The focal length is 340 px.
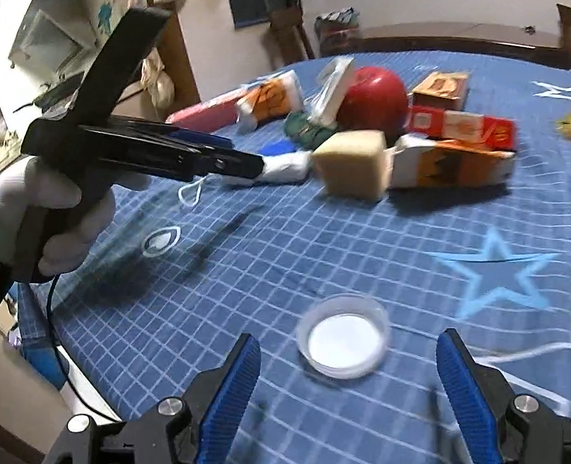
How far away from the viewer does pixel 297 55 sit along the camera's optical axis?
1.849m

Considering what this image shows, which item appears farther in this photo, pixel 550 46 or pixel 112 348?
pixel 550 46

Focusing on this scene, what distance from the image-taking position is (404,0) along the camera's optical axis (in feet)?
5.738

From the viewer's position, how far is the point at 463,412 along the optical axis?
0.250ft

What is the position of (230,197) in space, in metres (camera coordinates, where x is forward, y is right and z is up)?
(0.281, -0.047, 0.029)

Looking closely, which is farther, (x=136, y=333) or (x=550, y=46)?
(x=550, y=46)

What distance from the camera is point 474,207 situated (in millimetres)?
192

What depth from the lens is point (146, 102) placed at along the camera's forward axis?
1553 millimetres

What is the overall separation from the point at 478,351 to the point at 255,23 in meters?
2.033

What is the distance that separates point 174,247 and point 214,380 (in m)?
0.171

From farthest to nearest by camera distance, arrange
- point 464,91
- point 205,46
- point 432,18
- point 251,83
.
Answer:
1. point 432,18
2. point 205,46
3. point 251,83
4. point 464,91

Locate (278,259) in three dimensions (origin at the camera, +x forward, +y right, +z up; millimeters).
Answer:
(203, -4, -16)

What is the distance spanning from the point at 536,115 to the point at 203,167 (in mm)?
359

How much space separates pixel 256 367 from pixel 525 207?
19.1 cm

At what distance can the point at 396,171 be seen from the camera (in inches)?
8.35

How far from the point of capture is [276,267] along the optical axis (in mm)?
197

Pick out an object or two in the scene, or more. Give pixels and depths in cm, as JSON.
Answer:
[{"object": "tablecloth", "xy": [539, 202], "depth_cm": 17.9}]

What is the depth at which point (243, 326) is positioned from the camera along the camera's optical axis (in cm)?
16.8
